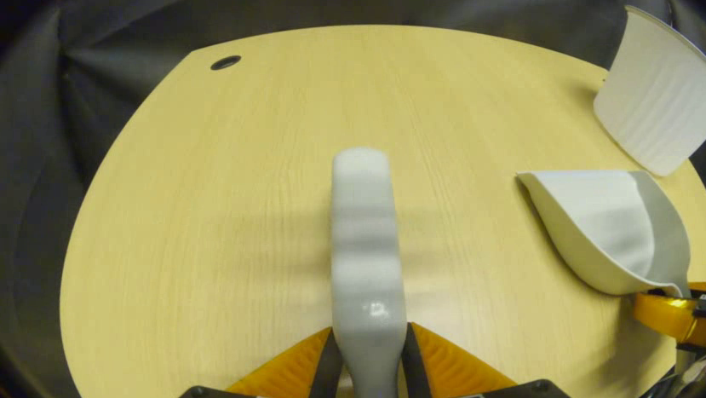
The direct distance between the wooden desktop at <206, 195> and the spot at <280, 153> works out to 3.5 inches.
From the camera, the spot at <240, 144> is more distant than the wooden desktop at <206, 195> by 1.4 inches.
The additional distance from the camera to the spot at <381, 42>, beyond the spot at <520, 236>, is 8.6 inches.
